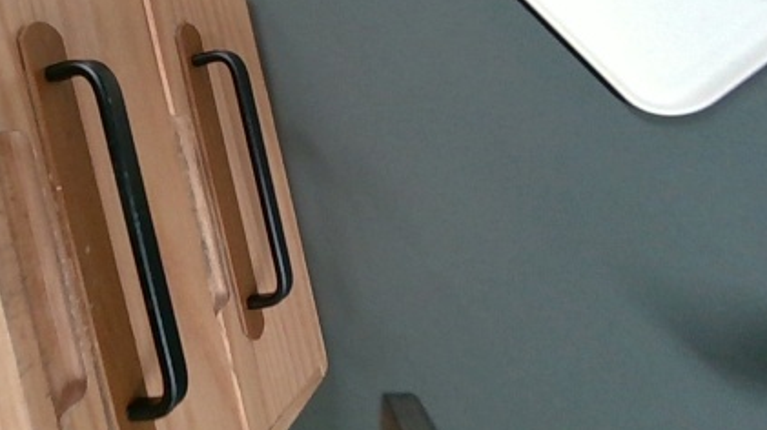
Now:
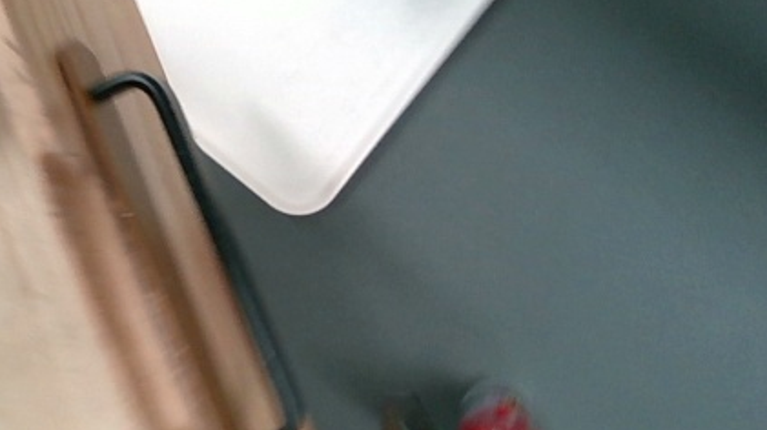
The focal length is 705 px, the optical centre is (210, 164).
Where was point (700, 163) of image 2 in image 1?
out of view
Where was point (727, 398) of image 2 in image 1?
out of view
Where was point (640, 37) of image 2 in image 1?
out of view
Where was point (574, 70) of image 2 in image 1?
out of view
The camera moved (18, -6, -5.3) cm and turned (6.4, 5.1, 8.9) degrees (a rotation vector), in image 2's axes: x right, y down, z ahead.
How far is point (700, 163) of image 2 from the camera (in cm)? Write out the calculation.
In image 1: out of view, so can't triangulate
Estimated depth ~ 45.4 cm
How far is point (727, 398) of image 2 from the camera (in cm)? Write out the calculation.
In image 1: out of view, so can't triangulate
Estimated depth ~ 46.2 cm
